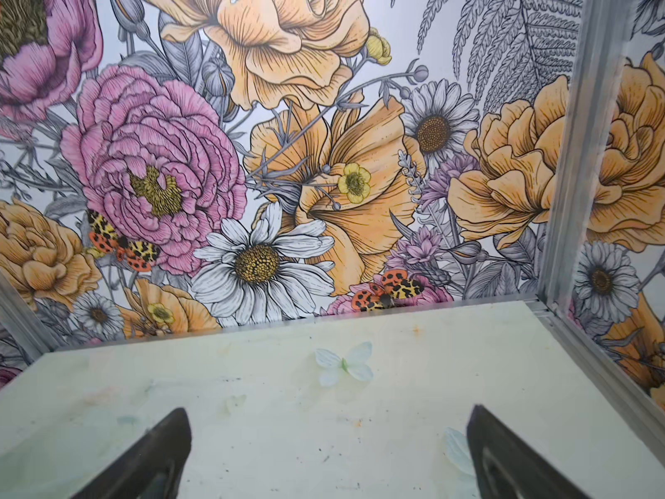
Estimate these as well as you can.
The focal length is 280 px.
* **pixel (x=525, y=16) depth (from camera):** 40.2 centimeters
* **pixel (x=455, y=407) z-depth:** 37.1 centimeters
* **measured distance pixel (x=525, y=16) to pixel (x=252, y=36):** 38.4 centimeters
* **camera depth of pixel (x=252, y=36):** 43.2 centimeters
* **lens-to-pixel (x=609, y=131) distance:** 40.0 centimeters
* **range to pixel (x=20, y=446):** 44.6 centimeters
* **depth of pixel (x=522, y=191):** 48.9 centimeters
